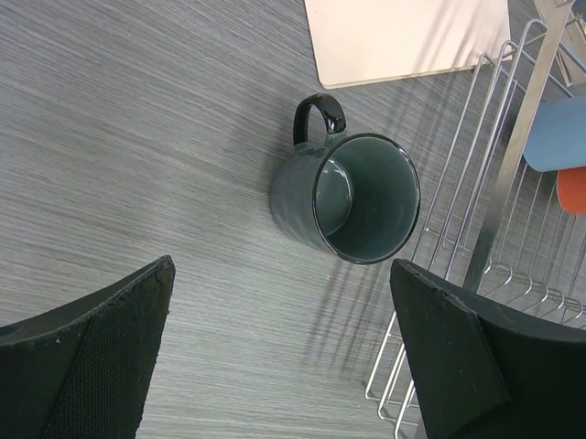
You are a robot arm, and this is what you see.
Prompt: Bucketing x into two bins where bin 0 is the left half, which does the light-blue cup @ [556, 142] fall in, column 1 or column 0? Format: JSON
Response: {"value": "column 1"}

Prompt: Someone named the side of the light-blue cup @ [556, 142] that the mug @ [346, 192] is on and got it right. Which side did they name, right or left? Format: JSON
Response: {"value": "left"}

